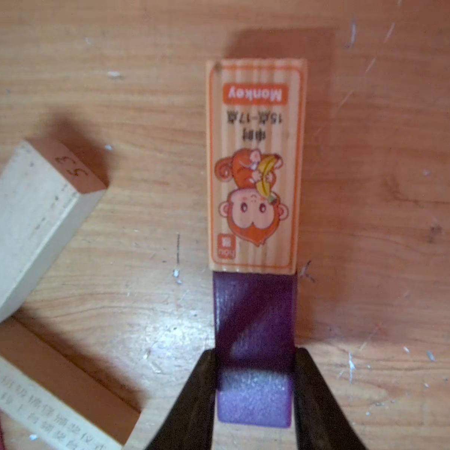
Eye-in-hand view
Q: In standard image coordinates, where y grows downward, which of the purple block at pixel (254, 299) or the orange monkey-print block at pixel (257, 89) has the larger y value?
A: the purple block
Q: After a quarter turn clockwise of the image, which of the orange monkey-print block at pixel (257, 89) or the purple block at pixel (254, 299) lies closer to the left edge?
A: the purple block
